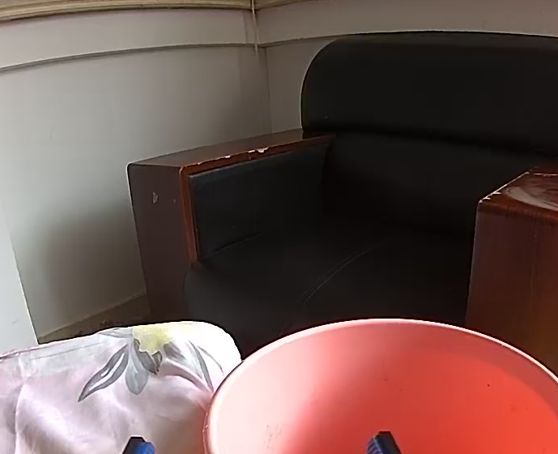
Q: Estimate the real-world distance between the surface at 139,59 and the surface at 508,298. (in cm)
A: around 120.3 cm
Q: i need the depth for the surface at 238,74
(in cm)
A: around 165.2 cm
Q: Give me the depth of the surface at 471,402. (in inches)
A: around 13.1 in
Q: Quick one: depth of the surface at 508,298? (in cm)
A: around 56.3 cm
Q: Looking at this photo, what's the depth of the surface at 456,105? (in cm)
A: around 108.6 cm
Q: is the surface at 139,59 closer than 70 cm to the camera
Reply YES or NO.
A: NO
